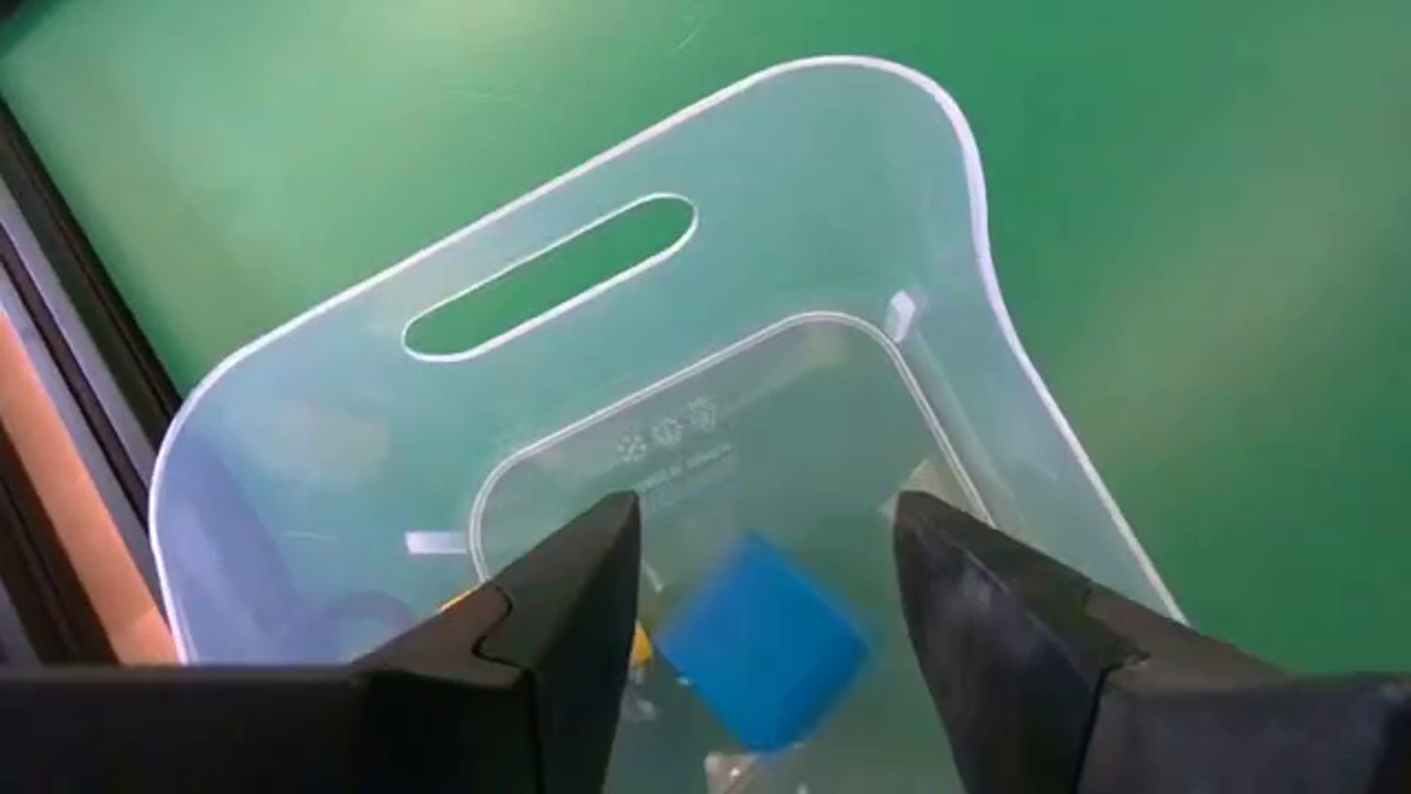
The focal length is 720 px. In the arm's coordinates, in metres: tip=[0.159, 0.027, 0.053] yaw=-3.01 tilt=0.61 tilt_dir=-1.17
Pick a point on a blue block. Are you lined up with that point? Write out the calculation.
Blue block: at (761, 629)
Spot straight below the gripper: (803, 546)
Offset right in the image ≈ -0.007 m
Offset up in the image ≈ -0.017 m
Image right, in the arm's axes = (cos(yaw), sin(yaw)) = (cos(-3.01), sin(-3.01)) = (-0.991, -0.131)
Image up, in the arm's axes = (-sin(yaw), cos(yaw)) = (0.131, -0.991)
Move = offset right × image right + offset up × image up = -0.007 × (-0.991, -0.131) + (-0.017) × (0.131, -0.991) = (0.005, 0.018) m
New position = tip + move = (0.159, 0.027) + (0.005, 0.018) = (0.164, 0.045) m
Distance to move = √(0.005² + 0.018²) = 0.019 m
Lined up (within 0.02 m)? 0.019 < 0.02, so yes
